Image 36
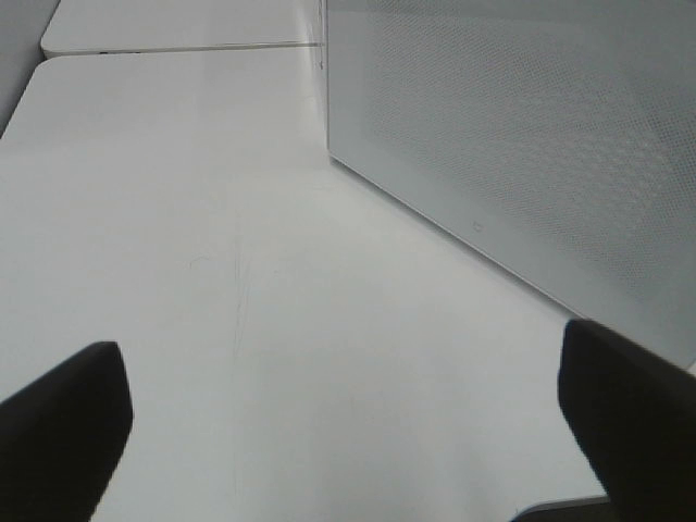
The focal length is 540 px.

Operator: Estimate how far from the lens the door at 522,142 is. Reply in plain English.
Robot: Approximately 36.7 centimeters.
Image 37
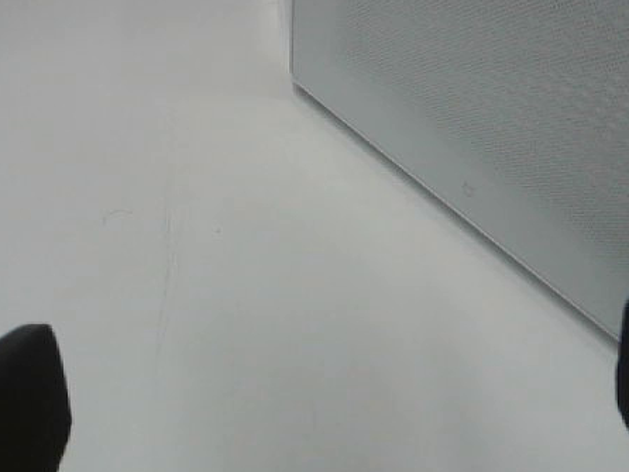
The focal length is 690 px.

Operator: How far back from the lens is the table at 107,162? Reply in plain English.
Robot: 48.5 centimeters or so.
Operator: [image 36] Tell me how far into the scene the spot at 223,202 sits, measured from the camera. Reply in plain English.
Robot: Roughly 51.4 centimeters from the viewpoint.
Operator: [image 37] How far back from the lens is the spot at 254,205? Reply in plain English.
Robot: I'd estimate 46.7 centimeters.
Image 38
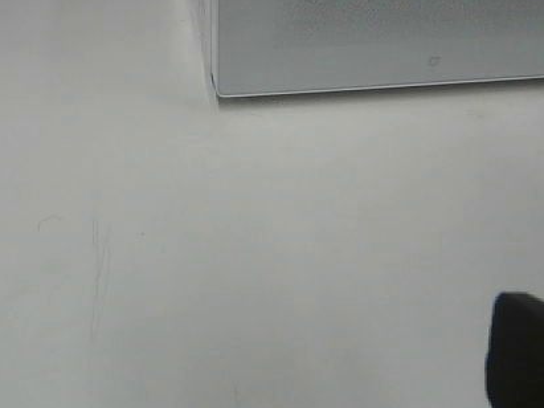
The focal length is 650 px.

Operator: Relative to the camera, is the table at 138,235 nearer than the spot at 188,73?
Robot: yes
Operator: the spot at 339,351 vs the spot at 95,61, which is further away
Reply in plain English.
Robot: My answer is the spot at 95,61.
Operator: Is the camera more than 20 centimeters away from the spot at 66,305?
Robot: yes
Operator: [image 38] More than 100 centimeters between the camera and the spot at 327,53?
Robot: no
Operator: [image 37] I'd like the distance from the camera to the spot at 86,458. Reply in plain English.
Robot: Around 36.3 centimeters.
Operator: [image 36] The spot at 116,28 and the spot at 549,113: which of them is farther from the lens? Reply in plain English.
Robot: Farther: the spot at 116,28
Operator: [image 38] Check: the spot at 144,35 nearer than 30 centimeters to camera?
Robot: no
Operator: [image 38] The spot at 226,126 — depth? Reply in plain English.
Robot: It's roughly 52.2 centimeters from the lens.
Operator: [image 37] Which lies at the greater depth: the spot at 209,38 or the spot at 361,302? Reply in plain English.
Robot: The spot at 209,38.
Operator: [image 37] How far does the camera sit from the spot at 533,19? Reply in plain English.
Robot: The spot at 533,19 sits about 33.0 centimeters away.
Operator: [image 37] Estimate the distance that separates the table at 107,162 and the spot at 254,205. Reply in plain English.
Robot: Just about 10.8 centimeters.
